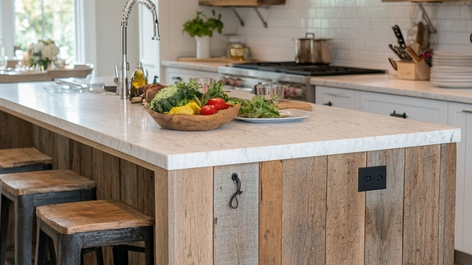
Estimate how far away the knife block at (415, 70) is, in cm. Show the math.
Edges: (396, 70), (430, 70)
Actual size across the view ≈ 20.7 cm
Apparent size = 430 - 396 = 34 px
Focal length ≈ 840 px
Depth = focal length * actual size / apparent size = 840 * 20.7 / 34 = 511.4 cm
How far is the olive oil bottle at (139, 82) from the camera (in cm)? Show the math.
Edges: (143, 67), (130, 98)
Actual size across the view ≈ 15.7 cm
Apparent size = sqrt((143 - 130)^2 + (98 - 67)^2) = 34 px
Depth = focal length * actual size / apparent size = 840 * 15.7 / 34 = 387.9 cm
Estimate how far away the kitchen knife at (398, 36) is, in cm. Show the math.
Edges: (394, 24), (403, 48)
Actual size across the view ≈ 16.1 cm
Apparent size = sqrt((403 - 394)^2 + (48 - 24)^2) = 26 px
Depth = focal length * actual size / apparent size = 840 * 16.1 / 26 = 520.2 cm
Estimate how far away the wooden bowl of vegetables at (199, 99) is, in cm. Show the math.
Edges: (144, 108), (240, 104)
Actual size across the view ≈ 33.1 cm
Apparent size = sqrt((240 - 144)^2 + (108 - 104)^2) = 96 px
Depth = focal length * actual size / apparent size = 840 * 33.1 / 96 = 289.6 cm
